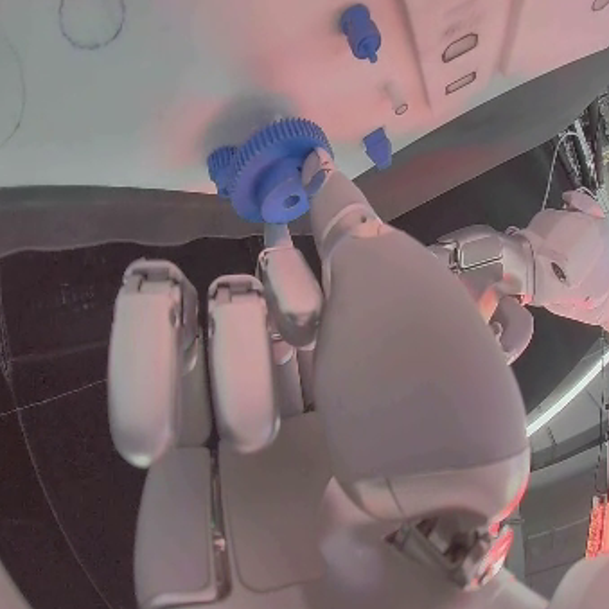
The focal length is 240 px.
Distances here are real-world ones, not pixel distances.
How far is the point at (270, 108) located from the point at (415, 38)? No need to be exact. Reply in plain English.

Somewhere around 9 cm.

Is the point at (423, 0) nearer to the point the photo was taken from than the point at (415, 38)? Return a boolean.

True

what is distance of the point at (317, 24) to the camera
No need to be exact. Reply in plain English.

The point at (317, 24) sits about 8 cm away.

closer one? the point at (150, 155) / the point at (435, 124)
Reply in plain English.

The point at (150, 155) sits closer.

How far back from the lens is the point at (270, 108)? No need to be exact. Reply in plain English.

Looks like 12 cm.

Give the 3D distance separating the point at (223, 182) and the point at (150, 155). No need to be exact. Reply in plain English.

I'd say 5 cm.

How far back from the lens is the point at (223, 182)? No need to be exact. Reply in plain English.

Roughly 14 cm from the viewpoint.

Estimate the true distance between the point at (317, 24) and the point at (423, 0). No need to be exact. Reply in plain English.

Looks like 5 cm.

